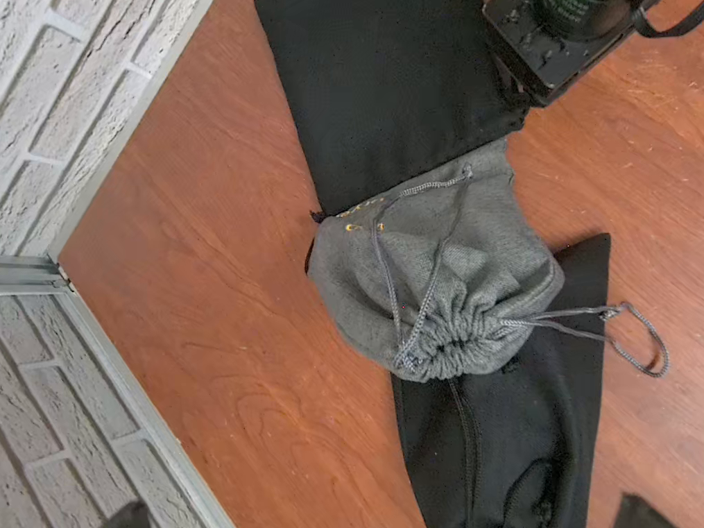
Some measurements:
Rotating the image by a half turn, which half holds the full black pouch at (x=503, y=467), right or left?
left
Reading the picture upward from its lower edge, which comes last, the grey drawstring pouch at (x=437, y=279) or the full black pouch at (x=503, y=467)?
the grey drawstring pouch
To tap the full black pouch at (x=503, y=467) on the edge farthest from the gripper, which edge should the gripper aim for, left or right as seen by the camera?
right
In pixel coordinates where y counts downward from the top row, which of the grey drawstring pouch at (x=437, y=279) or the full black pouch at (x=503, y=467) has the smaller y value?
the grey drawstring pouch
